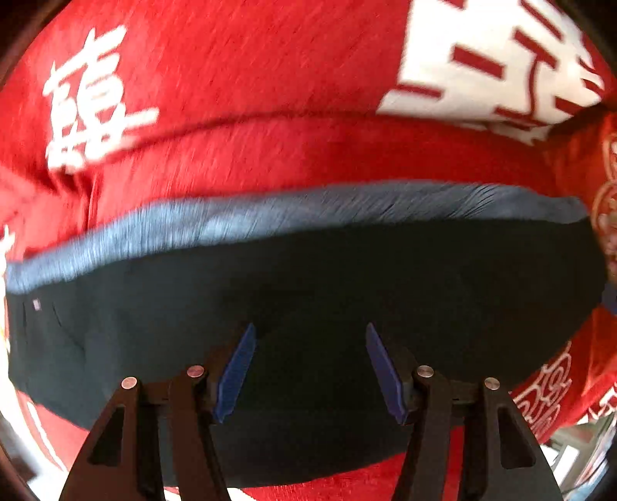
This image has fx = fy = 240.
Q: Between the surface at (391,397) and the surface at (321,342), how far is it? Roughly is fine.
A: 68 mm.
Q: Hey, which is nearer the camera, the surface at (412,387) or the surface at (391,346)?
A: The surface at (412,387).
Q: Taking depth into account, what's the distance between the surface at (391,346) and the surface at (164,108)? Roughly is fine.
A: 183 mm.
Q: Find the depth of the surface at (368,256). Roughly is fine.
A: 160 mm.
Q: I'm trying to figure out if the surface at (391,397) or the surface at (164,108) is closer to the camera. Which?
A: The surface at (391,397).
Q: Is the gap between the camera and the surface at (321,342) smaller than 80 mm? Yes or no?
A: No.
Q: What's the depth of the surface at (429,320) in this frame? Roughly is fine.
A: 142 mm.
